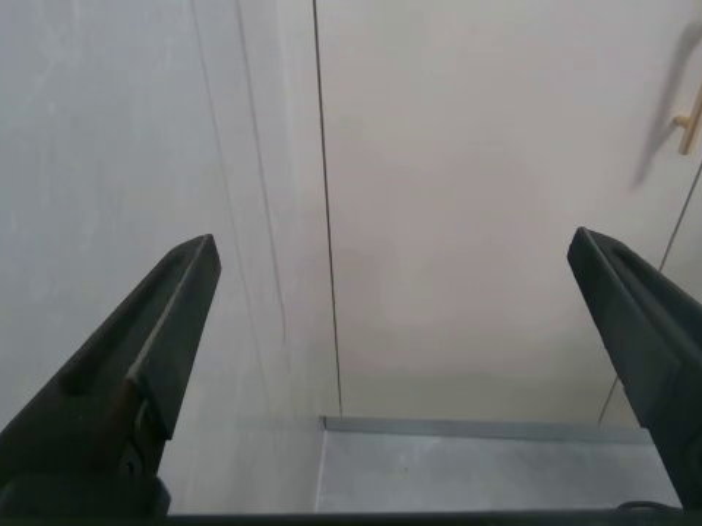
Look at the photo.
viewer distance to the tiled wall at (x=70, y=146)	16.9 cm
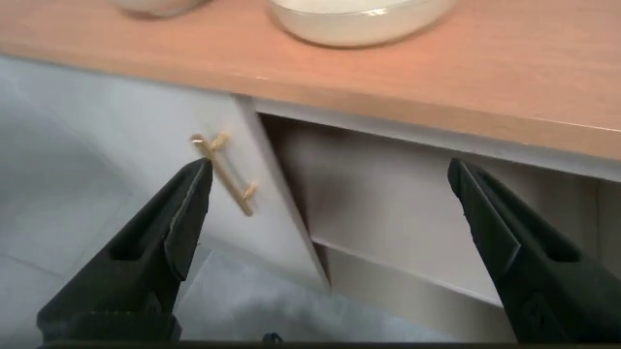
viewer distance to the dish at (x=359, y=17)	17.6 cm
